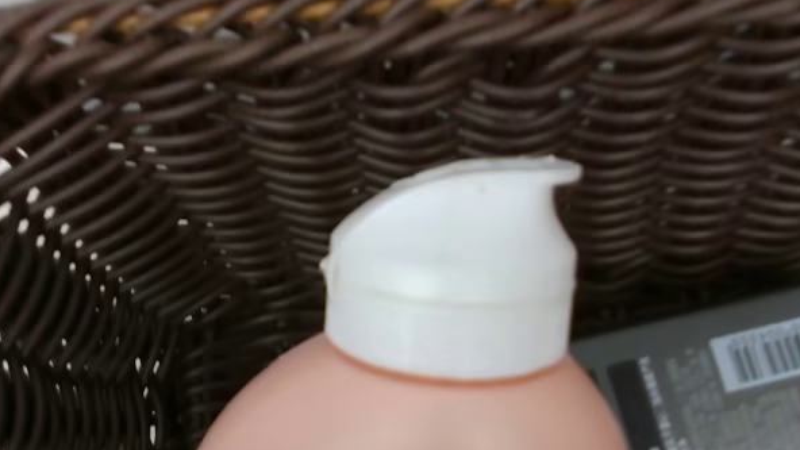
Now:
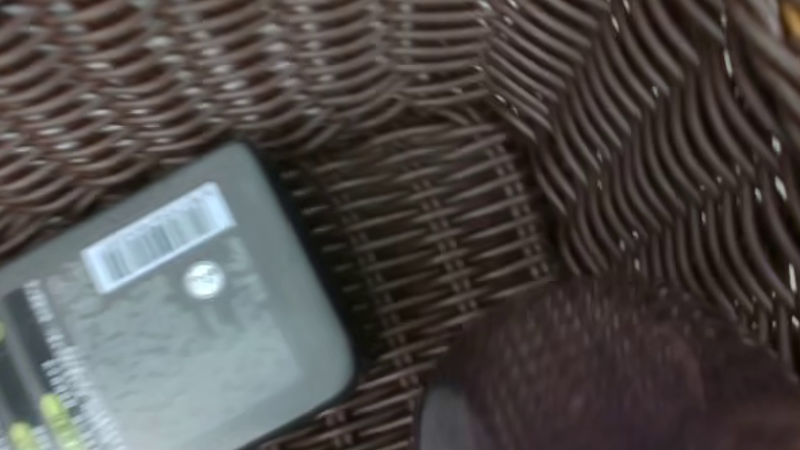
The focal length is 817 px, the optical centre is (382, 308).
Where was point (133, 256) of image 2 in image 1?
[768, 359]
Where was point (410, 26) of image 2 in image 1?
out of view
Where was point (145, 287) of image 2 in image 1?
[775, 396]
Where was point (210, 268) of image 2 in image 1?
out of view
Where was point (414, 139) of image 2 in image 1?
out of view
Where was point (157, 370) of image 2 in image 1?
out of view
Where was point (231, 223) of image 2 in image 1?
out of view
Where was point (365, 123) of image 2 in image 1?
out of view
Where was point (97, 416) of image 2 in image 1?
out of view
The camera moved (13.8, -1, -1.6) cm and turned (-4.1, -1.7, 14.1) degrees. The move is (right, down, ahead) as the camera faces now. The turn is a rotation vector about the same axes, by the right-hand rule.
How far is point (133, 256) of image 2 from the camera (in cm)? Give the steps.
Same point in image 1: (768, 359)
Lens distortion: small
Without the rotation = (768, 359) rotated by (4.1, 1.7, -14.1) degrees = (792, 201)
Disparity in x = 792 - 133 = 659 px
Pixels from centre = 792 - 382 = 410 px
Depth = (focal length · move right - pixels from centre · move ahead) / disparity = (817 · 13.8 - 410 · (-1.6)) / 659 = (11274.6 - (-656)) / 659 = 11930.6 / 659 = 18.1 cm
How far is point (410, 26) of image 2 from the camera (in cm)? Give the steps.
Same point in image 1: out of view, so can't triangulate
Depth ≈ 19.0 cm
